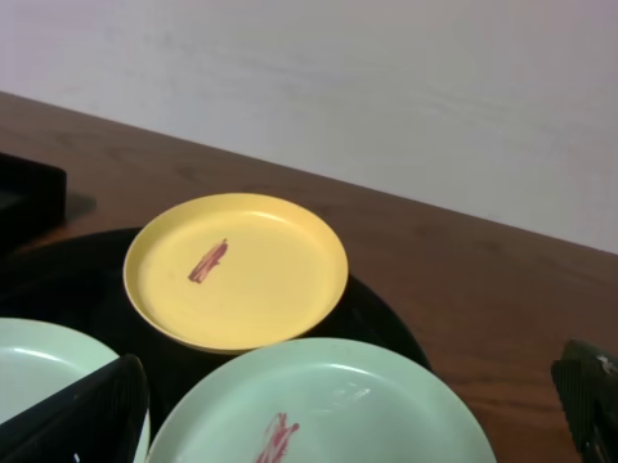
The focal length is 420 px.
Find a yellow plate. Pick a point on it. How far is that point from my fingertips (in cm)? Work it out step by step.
Where the fingertips would meet: pixel (339, 383), depth ≈ 9.5 cm
Yellow plate: pixel (236, 270), depth ≈ 35.7 cm
Ahead = object depth − fingertip depth = 35.7 − 9.5 = 26.2 cm
Right of the fingertips ≈ -8.8 cm
Down from the fingertips ≈ 0.0 cm
Straight-line distance = √(ahead² + right² + down²) = √(26.2² + (-8.8)² + 0.0²) = 27.6 cm
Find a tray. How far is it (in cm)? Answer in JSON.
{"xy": [56, 284], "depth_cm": 32.1}
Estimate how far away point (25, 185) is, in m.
0.409
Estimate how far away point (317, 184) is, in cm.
55.4
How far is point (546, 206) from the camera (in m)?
0.564
